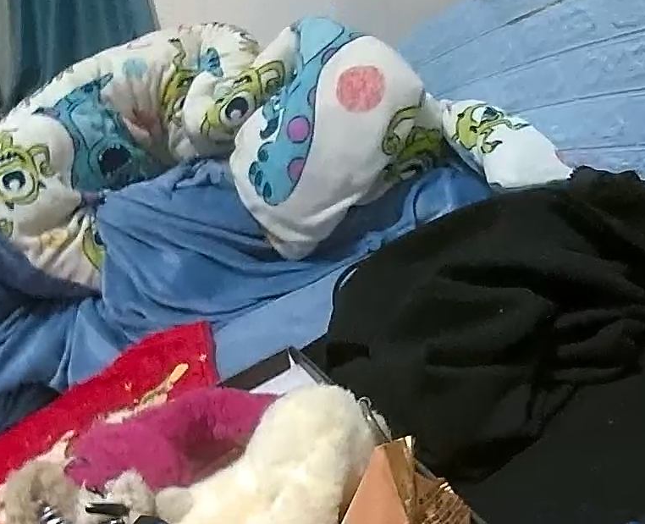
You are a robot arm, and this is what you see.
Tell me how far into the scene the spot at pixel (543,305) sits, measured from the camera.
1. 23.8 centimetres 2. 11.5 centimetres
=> 1
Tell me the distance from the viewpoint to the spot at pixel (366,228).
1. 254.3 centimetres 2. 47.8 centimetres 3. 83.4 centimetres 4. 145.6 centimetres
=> 3
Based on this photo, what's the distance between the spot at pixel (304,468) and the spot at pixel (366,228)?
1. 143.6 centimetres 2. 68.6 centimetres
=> 2
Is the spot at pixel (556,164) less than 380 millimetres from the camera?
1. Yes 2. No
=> 2
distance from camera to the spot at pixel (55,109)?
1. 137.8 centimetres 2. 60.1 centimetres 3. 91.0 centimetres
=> 3
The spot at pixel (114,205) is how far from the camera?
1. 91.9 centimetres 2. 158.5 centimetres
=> 1
